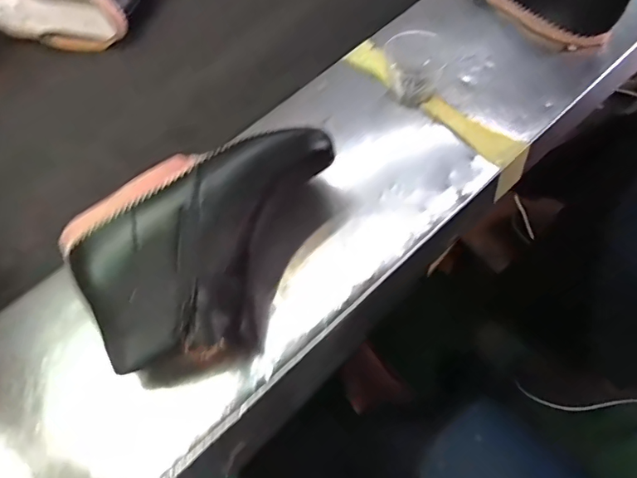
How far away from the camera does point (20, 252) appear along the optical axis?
0.523 metres

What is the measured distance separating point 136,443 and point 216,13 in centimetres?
54.5

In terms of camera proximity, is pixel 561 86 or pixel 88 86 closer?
pixel 561 86

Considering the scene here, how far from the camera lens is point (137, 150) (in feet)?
1.816

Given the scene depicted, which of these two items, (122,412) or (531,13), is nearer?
(122,412)

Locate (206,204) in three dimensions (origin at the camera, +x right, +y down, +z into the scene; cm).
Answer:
(-8.8, -2.7, 37.9)

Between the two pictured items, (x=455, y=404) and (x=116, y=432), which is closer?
(x=116, y=432)

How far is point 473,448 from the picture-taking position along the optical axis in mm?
517

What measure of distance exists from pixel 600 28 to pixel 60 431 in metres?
0.690

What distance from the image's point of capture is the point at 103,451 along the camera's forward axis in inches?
18.04

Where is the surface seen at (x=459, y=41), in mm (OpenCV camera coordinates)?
(158, -221, 544)

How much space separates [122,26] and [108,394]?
45.3 cm

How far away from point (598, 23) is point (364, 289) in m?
0.397

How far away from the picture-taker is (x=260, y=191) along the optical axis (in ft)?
1.318

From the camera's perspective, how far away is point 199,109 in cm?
56.2

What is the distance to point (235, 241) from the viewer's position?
39.2 centimetres

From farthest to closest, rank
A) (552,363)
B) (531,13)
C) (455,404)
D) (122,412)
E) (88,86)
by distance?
(455,404)
(552,363)
(88,86)
(531,13)
(122,412)

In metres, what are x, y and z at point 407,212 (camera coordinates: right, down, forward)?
(0.083, -0.024, 0.451)

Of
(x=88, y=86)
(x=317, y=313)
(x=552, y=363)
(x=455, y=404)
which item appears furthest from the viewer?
(x=455, y=404)

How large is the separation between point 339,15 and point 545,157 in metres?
0.383

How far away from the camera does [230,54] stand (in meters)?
0.645

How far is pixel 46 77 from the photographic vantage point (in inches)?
25.48

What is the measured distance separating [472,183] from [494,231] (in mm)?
582
